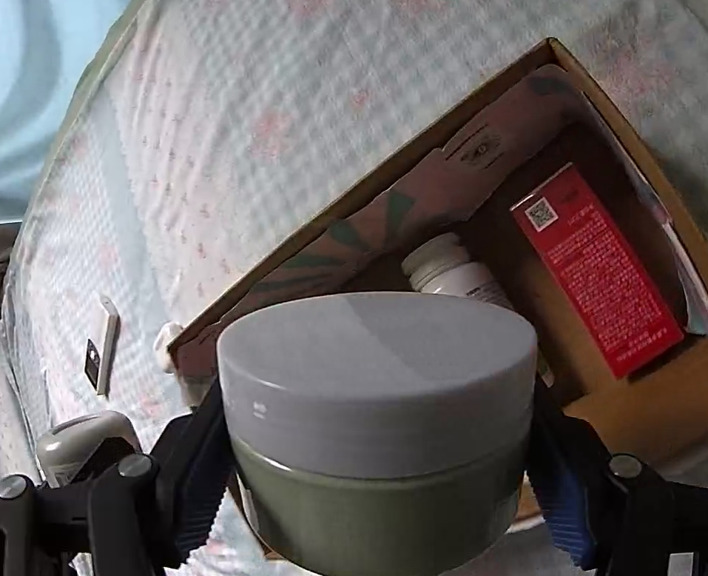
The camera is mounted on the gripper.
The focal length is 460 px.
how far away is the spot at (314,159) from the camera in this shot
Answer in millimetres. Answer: 344
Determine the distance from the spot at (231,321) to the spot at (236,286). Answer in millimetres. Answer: 47
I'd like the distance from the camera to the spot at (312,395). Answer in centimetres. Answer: 6.9
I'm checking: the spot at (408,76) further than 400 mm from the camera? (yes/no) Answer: No
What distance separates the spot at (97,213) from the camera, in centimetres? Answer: 58.7
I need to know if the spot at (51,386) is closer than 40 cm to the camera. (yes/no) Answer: No
